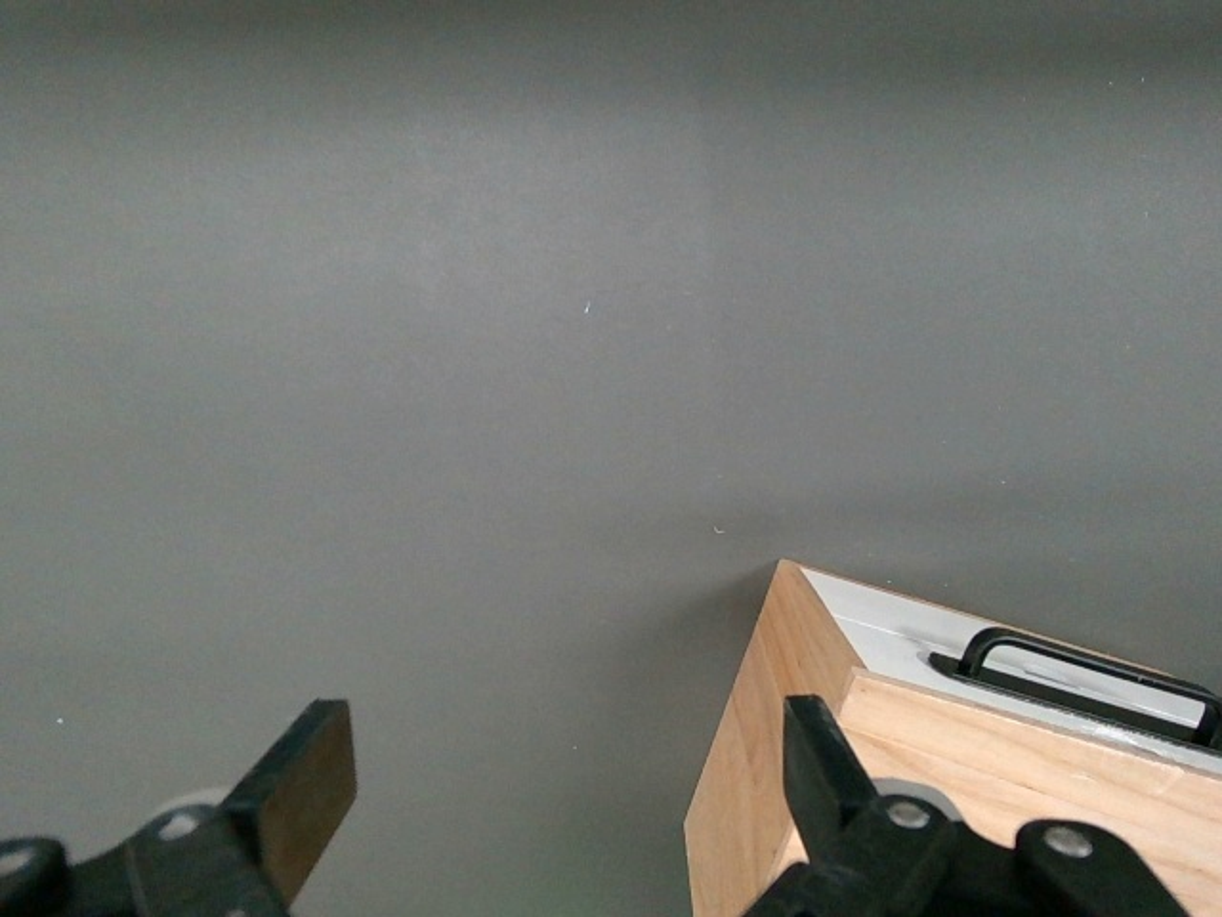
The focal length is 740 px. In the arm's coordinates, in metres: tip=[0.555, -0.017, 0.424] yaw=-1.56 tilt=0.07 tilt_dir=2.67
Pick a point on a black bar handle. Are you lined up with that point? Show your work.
Black bar handle: pixel (1135, 673)
Where the gripper would land: (621, 463)
Gap right in the image ≈ 0.313 m
Gap up in the image ≈ -0.111 m
Image right, in the arm's axes = (cos(yaw), sin(yaw)) = (cos(-1.56), sin(-1.56)) = (0.011, -1.000)
Image up, in the arm's axes = (-sin(yaw), cos(yaw)) = (1.000, 0.011)
Move = gap right × image right + gap up × image up = 0.313 × (0.011, -1.000) + (-0.111) × (1.000, 0.011) = (-0.108, -0.314) m
Target = tip + move = (0.555, -0.017) + (-0.108, -0.314) = (0.447, -0.331) m
Length of the move = √((-0.108)² + (-0.314)²) = 0.332 m
Lined up (within 0.02 m)? 0.332 ≥ 0.02, so no
